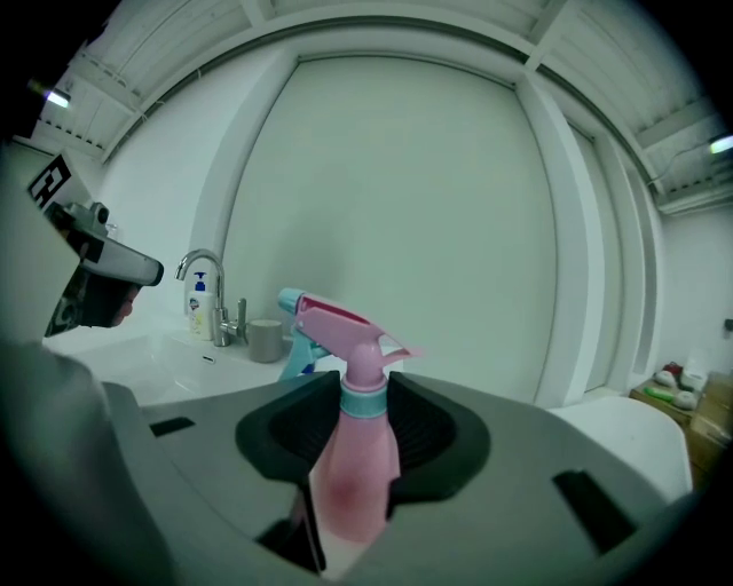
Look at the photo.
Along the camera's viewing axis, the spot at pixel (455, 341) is 23.1 in out.
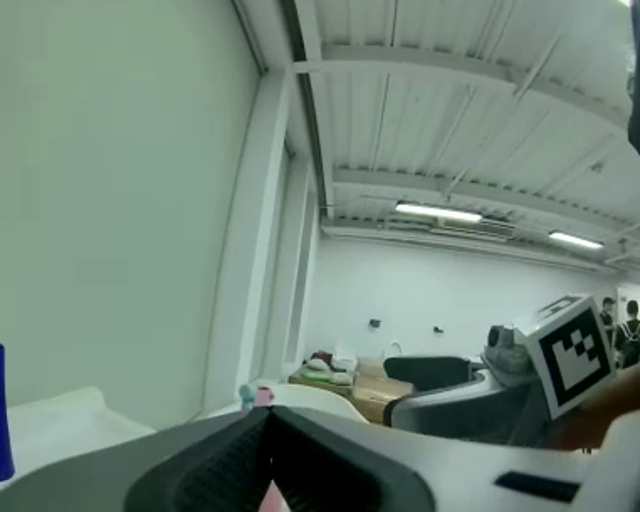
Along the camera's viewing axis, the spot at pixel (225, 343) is 43.6 in out.
